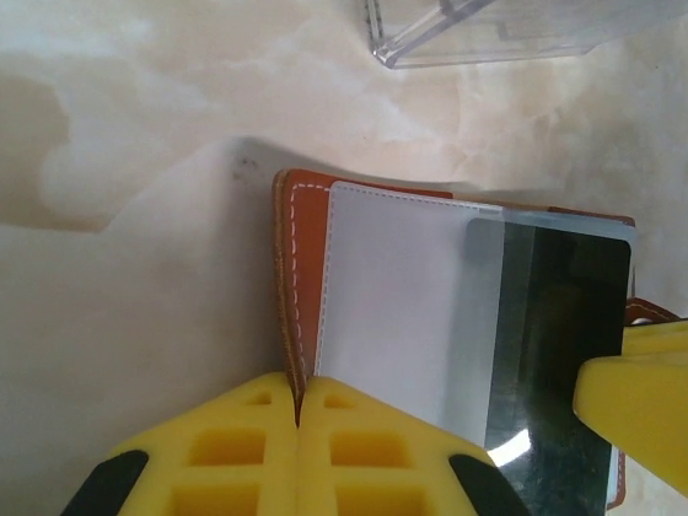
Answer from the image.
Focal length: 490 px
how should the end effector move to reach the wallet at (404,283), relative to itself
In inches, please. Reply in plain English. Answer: To get to the wallet: 1.0in to the right, 0.5in up and 0.9in forward.
